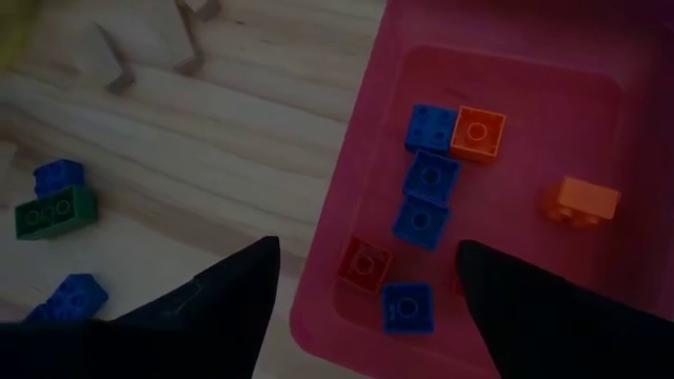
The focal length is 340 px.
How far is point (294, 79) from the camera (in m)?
0.31
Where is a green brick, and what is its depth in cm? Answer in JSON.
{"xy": [55, 215], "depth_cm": 30.3}
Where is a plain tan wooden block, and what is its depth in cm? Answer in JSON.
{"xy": [103, 70], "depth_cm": 33.4}
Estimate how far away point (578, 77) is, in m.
0.26
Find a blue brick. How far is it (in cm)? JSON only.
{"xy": [405, 296], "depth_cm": 23.6}
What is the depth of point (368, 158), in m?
0.28
